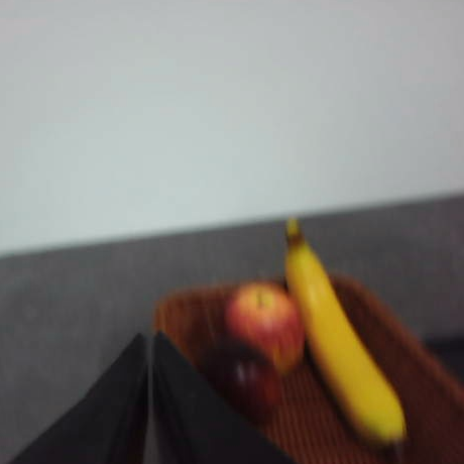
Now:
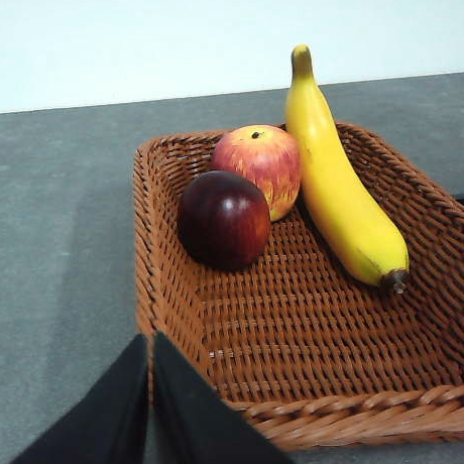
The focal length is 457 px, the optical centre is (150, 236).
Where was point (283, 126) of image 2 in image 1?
[285, 283]
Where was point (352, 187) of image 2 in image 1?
[351, 348]
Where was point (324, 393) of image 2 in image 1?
out of view
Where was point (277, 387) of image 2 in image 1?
out of view
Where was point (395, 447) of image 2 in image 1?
out of view
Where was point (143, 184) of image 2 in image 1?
hidden
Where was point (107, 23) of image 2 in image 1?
[124, 175]
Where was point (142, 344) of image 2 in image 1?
on the gripper
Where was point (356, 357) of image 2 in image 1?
out of view
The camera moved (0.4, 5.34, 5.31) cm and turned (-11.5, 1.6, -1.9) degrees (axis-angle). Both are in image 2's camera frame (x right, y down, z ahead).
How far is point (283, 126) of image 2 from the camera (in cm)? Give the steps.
In image 1: (285, 283)
Lens distortion: small
Without the rotation = (285, 283) rotated by (11.5, -1.6, 1.9) degrees = (271, 195)
Disparity in y = 195 − 126 = 69 px
Pixels from centre = 195 − 236 = -41 px
Depth = (focal length × move down − pixels from centre × move ahead) / disparity = (457 × 5.34 − (-41) × 5.31) / 69 = (2440.38 − (-217.71)) / 69 = 2658.09 / 69 = 38.5 cm
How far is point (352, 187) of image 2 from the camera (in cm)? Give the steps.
In image 1: (351, 348)
Lens distortion: small
Without the rotation = (351, 348) rotated by (11.5, -1.6, 1.9) degrees = (328, 259)
Disparity in y = 259 − 187 = 72 px
Pixels from centre = 259 − 236 = 23 px
Depth = (focal length × move down − pixels from centre × move ahead) / disparity = (457 × 5.34 − 23 × 5.31) / 72 = (2440.38 − 122.13) / 72 = 2318.25 / 72 = 32.2 cm
